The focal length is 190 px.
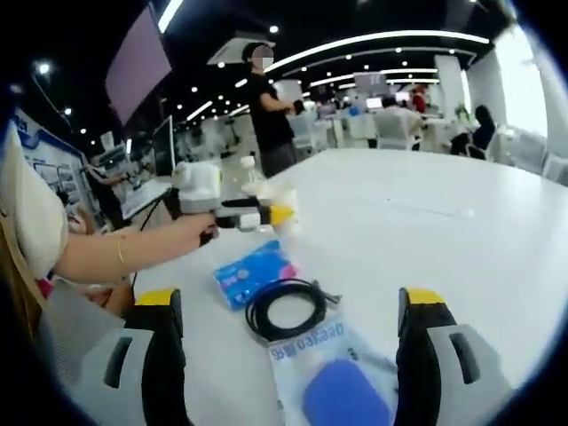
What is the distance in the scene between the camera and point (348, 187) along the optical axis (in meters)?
0.553

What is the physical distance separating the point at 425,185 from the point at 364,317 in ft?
1.505

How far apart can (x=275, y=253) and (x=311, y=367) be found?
0.199 metres

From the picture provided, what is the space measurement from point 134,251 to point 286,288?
0.764 feet

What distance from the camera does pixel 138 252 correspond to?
0.652ft

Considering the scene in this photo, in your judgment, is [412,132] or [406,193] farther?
[412,132]

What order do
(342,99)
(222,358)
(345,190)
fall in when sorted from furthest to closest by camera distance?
(342,99), (345,190), (222,358)

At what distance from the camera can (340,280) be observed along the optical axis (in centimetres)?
26.8

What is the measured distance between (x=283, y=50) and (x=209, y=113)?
8.359 feet

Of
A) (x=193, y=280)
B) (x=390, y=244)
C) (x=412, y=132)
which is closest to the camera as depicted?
(x=390, y=244)

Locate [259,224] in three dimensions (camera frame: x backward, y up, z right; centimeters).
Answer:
(-28.2, -2.3, -4.3)

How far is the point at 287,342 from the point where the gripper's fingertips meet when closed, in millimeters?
110

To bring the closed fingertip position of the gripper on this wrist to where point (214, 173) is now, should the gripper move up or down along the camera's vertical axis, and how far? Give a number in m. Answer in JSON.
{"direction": "up", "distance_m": 0.107}

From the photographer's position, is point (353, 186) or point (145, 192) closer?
point (353, 186)

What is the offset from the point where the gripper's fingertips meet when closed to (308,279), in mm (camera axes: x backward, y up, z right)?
(-157, -56, 21)

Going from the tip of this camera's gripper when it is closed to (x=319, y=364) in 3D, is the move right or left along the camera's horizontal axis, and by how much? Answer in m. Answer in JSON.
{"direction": "right", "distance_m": 0.024}

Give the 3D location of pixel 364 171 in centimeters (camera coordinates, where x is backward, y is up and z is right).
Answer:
(-65.0, 13.9, 28.3)

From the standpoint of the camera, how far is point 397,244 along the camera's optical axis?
29.7 cm

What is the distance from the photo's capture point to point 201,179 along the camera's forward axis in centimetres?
23.9

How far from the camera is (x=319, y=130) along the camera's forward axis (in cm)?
344.1

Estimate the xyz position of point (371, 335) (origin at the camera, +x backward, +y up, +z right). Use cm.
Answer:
(-17.2, -15.2, 10.0)

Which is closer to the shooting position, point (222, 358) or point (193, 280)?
point (222, 358)

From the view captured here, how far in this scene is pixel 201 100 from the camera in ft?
13.368

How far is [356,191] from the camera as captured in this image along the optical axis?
0.522 m

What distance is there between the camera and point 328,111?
3059mm

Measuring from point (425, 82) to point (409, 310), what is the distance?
622.6 centimetres

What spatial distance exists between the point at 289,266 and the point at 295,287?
49 millimetres
